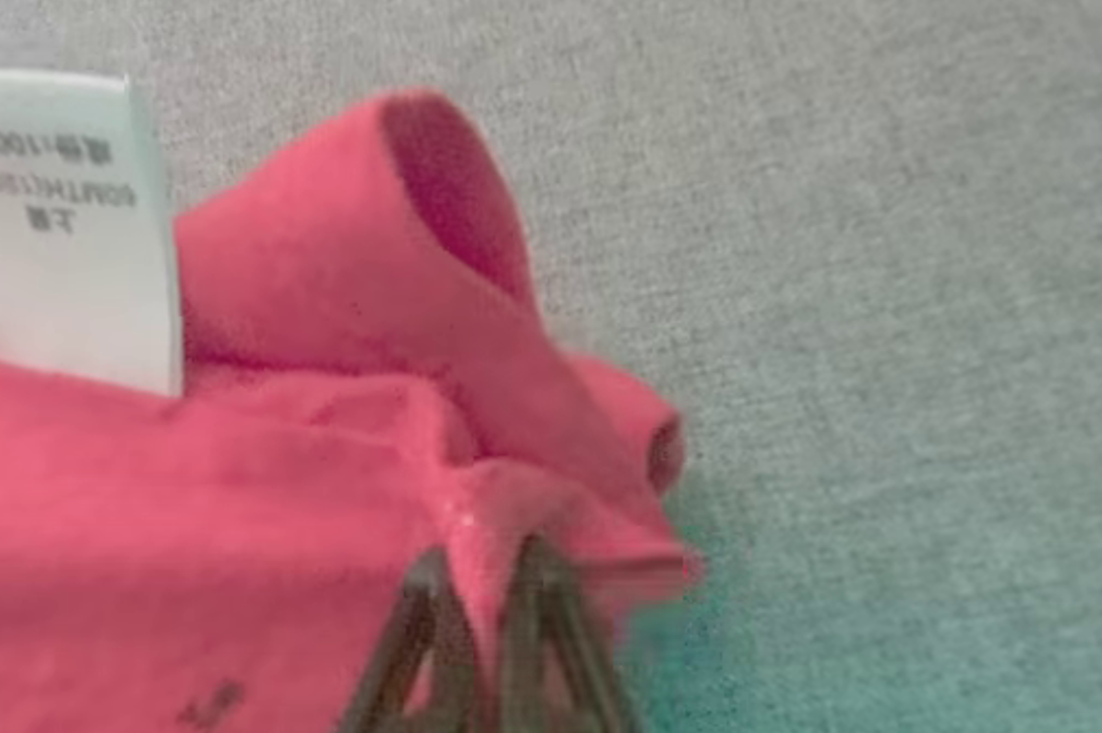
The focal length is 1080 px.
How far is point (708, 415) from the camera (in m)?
0.14
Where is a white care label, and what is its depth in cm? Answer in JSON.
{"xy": [40, 219], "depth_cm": 10.7}
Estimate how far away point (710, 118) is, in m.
0.16
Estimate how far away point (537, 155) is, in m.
0.17
